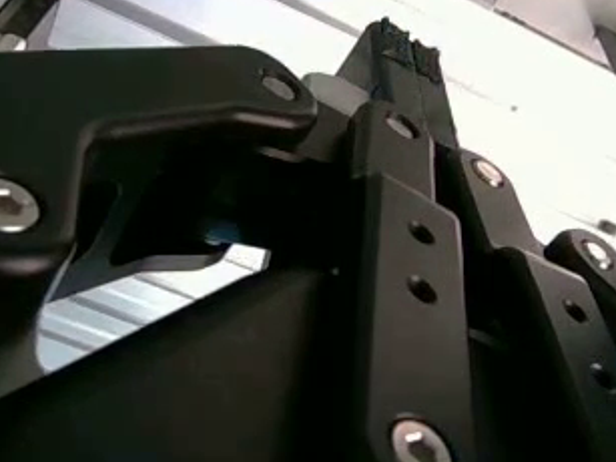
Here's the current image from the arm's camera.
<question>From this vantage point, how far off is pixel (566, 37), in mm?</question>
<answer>355mm.</answer>
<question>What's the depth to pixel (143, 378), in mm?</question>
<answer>72mm.</answer>
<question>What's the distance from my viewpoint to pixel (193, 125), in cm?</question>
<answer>10.2cm.</answer>
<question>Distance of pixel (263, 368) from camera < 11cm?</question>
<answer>Yes.</answer>
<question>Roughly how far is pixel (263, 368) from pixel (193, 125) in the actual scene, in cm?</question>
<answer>3.6cm.</answer>
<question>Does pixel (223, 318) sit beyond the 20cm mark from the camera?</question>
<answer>No.</answer>
